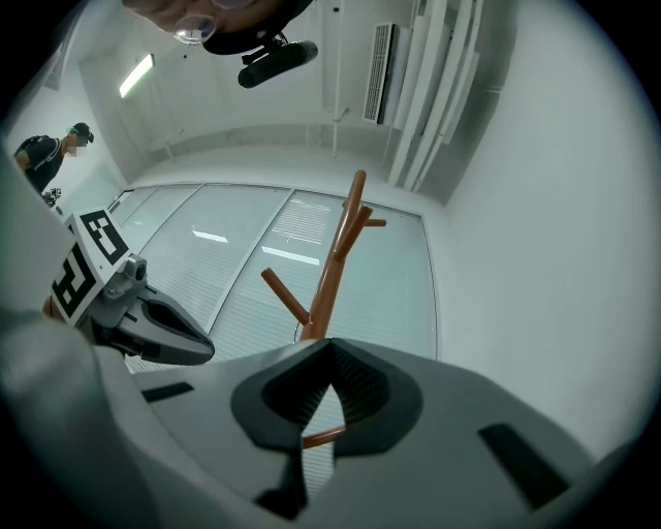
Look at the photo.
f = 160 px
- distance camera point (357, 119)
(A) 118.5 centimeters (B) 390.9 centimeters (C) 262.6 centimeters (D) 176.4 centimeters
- A
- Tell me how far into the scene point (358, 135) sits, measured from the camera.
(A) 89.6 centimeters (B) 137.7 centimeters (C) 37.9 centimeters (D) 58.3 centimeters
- B
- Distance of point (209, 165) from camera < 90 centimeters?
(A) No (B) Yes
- A
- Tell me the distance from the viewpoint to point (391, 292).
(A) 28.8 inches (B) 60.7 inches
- A
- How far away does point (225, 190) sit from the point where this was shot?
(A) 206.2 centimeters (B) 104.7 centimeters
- B
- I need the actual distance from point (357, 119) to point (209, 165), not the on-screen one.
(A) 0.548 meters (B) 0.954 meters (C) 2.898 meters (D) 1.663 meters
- D
